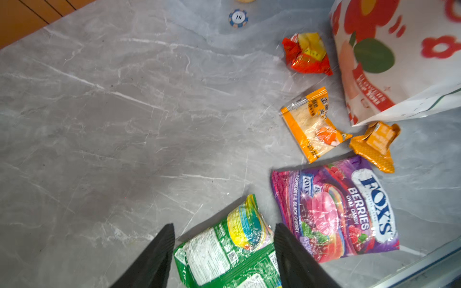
Input: Is the purple packet near 332,199 neither right of the centre nor in the exact middle of the photo?
Output: no
Input: Imagine showing someone this image flipped left-to-right; which object would they see farther left, the poker chip near 237,17 or the purple packet near 332,199?
Output: the purple packet
Input: If you swept your eyes up from the bottom edge of the picture, which of the poker chip near 237,17 or the green packet near 228,257 would you come to first?
Output: the green packet
Input: Would the purple packet near 332,199 need a longer hook than the poker chip near 237,17 to pull it in to the camera?
Output: no
Input: With pixel rows counted downward from the top edge, which has the larger row number, the green packet near 228,257 or the poker chip near 237,17?
Output: the green packet
